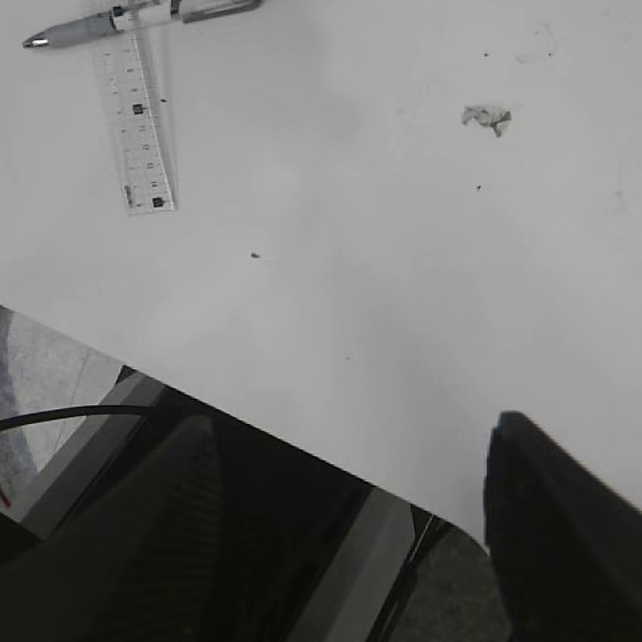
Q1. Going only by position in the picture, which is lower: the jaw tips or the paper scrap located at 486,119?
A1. the jaw tips

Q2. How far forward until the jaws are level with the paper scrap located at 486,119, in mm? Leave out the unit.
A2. 239

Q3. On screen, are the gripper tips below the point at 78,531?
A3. no

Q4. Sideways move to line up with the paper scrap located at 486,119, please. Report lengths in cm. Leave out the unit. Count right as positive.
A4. 7.4

